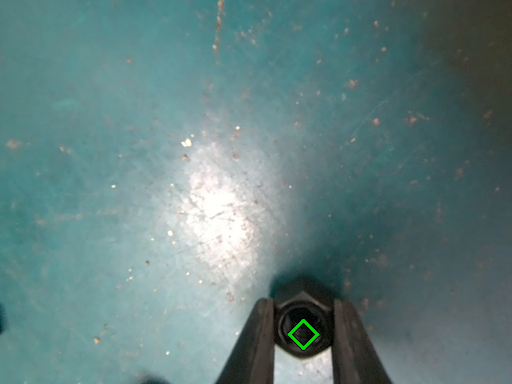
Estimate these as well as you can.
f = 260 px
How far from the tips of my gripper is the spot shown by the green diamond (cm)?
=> ~0.7 cm
